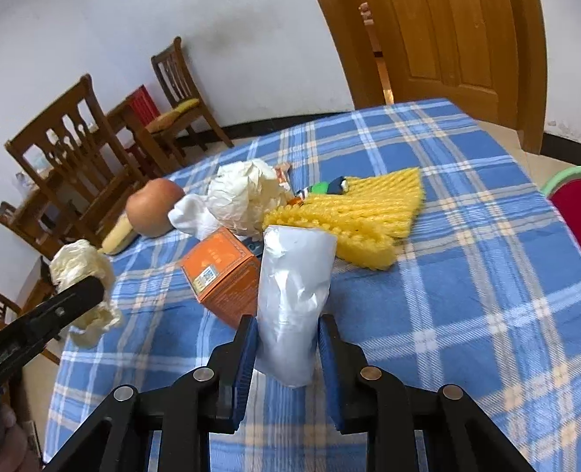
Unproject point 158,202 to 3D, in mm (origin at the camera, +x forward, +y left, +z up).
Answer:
(274, 146, 39)

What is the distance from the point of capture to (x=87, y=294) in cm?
12.4

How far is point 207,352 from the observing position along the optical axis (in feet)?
0.58

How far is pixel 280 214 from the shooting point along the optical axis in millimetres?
174

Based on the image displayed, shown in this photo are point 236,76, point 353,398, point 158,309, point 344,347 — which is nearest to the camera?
point 353,398

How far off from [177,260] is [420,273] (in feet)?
0.74

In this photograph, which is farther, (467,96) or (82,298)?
(467,96)

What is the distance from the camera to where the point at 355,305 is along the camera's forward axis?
0.16m

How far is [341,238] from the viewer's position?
0.16 meters

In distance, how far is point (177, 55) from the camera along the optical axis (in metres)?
1.33

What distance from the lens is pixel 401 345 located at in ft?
0.45

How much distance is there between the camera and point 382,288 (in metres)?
0.17

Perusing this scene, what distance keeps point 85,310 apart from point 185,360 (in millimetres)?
88

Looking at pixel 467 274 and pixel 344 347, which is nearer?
pixel 344 347

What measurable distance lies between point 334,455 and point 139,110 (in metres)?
2.51

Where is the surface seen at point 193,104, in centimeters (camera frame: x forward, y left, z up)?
(152.9, 62.2, 85.8)

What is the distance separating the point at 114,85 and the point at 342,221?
2.81 meters

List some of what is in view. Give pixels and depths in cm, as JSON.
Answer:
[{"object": "white plastic bag", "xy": [295, 285], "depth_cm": 11.1}]
